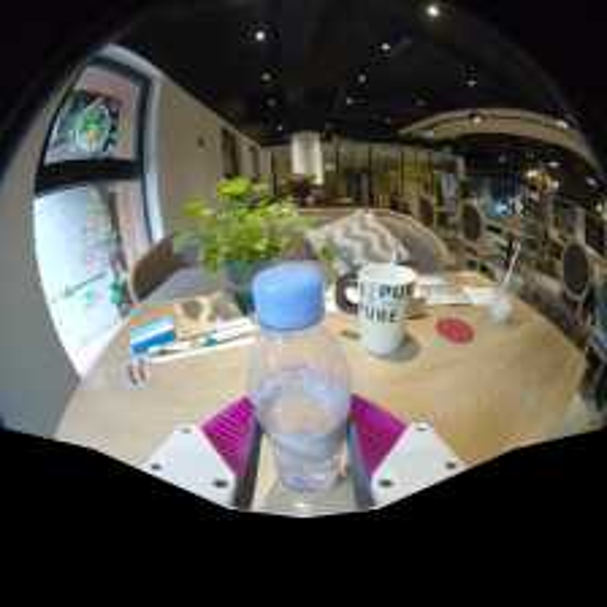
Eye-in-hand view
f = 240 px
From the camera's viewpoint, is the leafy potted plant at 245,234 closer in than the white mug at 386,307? No.
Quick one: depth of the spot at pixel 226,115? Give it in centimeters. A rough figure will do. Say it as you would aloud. Two hundred seventy-eight centimetres.
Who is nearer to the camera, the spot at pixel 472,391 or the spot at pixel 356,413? The spot at pixel 356,413.
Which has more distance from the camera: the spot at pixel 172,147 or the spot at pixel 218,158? The spot at pixel 218,158.
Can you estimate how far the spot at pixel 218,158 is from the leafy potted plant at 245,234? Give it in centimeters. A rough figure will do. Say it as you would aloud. Three hundred twenty-two centimetres.
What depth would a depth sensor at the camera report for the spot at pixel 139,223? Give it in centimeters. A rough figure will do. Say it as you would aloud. One hundred forty-one centimetres.
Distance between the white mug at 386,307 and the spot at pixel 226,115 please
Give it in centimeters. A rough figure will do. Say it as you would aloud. Four hundred eighteen centimetres.
